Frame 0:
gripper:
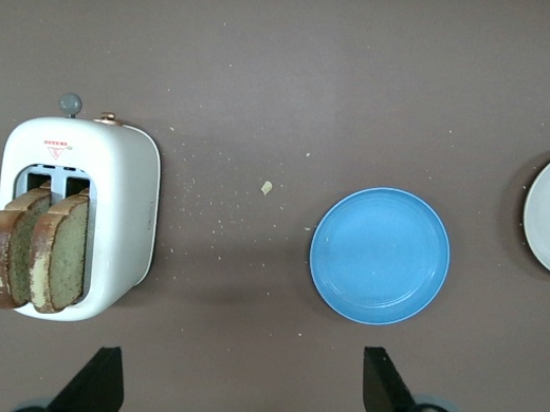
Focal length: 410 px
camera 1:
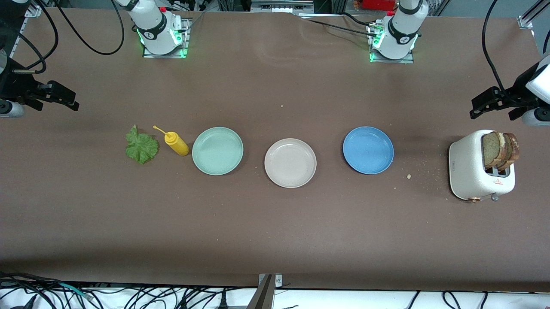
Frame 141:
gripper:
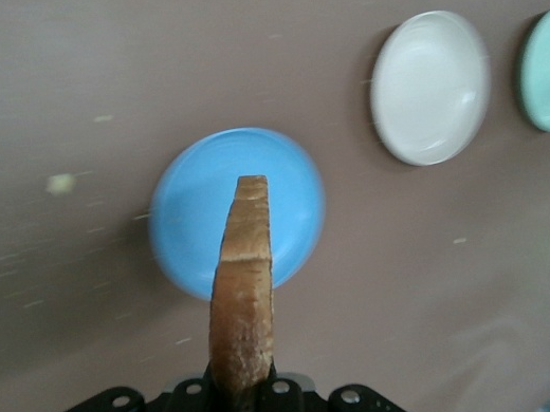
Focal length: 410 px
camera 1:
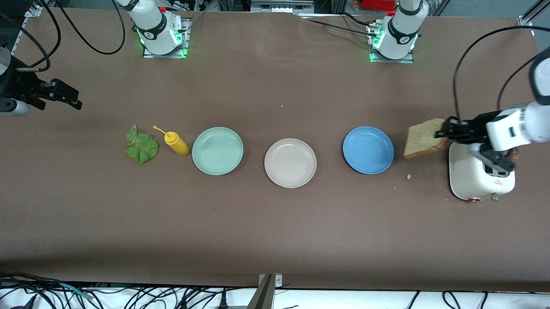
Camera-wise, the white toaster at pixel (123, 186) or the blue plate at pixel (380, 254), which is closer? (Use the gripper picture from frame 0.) white toaster
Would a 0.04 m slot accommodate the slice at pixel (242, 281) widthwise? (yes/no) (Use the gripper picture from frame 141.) Yes.
